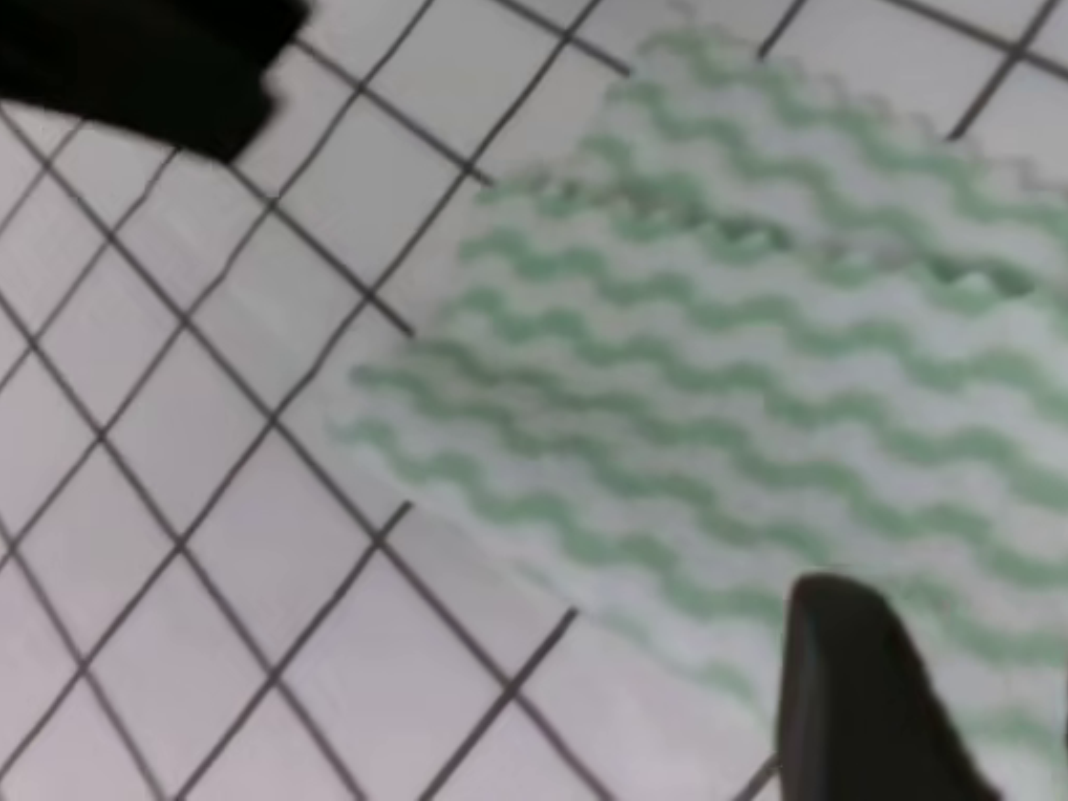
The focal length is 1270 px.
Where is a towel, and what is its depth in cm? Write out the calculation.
Location: (771, 338)
Edge pixels: (674, 669), (915, 122)
Span in pixels = √((915 - 674)² + (669 - 122)²) = 598 px
Physical span ≈ 11.4 cm
Depth = focal length × physical span / span in pixels = 1270 × 11.4 / 598 = 24.2 cm
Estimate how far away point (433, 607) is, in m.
0.268
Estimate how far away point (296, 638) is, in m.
0.283
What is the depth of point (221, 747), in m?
0.284
